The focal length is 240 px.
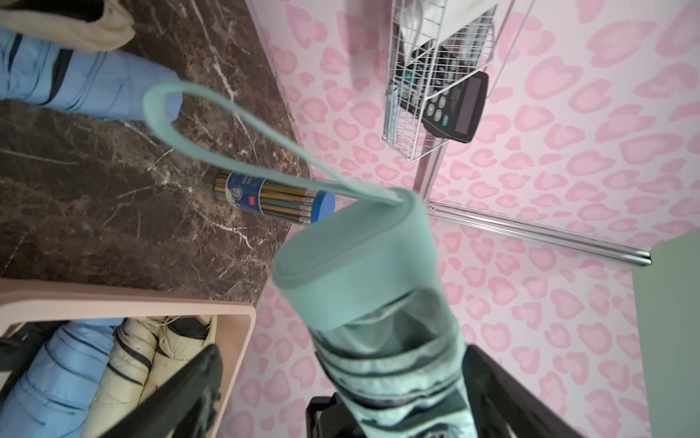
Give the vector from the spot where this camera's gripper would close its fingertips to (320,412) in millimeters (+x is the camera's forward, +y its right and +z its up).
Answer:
(80, -16, -79)

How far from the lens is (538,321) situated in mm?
637

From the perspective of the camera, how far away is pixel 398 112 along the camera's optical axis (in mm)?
352

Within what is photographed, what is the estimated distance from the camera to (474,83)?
380mm

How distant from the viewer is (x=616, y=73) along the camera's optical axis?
375 mm

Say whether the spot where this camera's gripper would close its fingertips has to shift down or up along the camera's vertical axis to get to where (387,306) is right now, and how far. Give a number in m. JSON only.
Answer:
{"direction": "up", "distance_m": 0.021}

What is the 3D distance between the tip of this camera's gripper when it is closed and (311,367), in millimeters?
663

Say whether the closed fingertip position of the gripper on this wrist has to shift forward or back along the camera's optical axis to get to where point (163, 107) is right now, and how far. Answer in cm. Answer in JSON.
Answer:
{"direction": "forward", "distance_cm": 16.3}

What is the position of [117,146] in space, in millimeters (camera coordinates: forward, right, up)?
(282, -258, 78)

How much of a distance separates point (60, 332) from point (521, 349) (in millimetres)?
840

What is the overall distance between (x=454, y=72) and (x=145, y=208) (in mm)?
475

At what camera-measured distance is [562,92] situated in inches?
16.45

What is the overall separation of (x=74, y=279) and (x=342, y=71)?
515 mm

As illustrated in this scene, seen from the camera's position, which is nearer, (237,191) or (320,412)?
(320,412)

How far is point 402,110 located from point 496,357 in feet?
2.047

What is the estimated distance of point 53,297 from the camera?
145mm

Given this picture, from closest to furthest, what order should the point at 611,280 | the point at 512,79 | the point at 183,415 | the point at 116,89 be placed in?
the point at 183,415 → the point at 116,89 → the point at 512,79 → the point at 611,280

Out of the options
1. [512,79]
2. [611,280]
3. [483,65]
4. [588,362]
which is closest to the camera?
[483,65]

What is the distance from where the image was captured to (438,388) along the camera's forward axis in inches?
3.97

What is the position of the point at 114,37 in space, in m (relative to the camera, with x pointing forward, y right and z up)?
(0.207, -0.192, 0.143)

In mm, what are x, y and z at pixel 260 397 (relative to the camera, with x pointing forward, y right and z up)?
(651, -217, -446)

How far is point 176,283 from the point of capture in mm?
398

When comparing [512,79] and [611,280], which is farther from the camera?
[611,280]

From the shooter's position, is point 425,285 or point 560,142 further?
point 560,142

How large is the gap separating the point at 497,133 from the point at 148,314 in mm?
629

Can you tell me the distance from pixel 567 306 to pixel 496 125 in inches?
19.59

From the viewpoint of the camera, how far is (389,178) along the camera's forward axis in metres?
0.759
